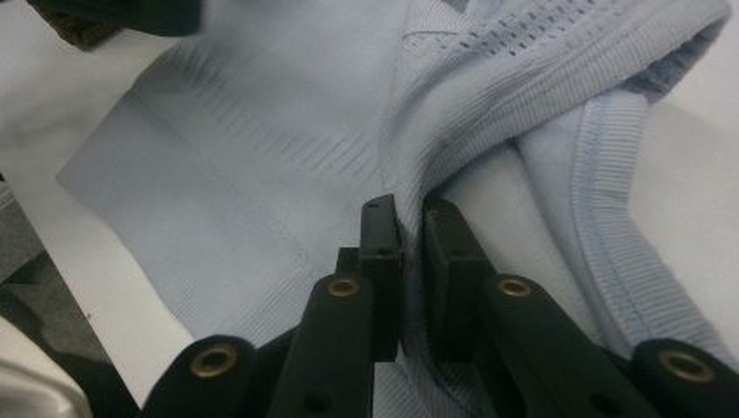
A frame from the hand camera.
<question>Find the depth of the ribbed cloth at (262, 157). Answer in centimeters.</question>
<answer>16.4 centimeters</answer>
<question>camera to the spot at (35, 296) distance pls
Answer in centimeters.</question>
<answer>24.5 centimeters</answer>
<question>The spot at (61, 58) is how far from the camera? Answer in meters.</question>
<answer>0.244 meters</answer>
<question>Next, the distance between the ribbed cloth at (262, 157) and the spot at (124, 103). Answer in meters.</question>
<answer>0.095 meters</answer>
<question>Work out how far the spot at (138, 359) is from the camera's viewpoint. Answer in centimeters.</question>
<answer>15.3 centimeters</answer>
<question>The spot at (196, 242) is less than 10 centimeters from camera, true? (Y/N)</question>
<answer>N</answer>
